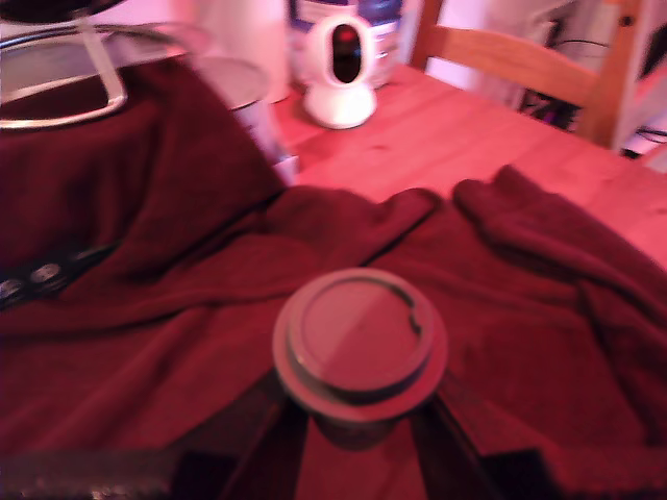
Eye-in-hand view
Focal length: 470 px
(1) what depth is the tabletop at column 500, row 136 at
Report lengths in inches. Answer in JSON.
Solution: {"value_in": 22.4}
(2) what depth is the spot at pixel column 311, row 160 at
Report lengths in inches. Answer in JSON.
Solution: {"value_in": 20.6}
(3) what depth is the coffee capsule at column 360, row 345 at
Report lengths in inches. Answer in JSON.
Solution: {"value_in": 3.7}
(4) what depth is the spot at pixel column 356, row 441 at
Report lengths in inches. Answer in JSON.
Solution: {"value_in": 4.2}
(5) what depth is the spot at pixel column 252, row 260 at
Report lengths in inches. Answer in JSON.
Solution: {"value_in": 15.4}
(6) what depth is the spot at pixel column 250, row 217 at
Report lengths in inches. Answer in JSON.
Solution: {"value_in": 15.3}
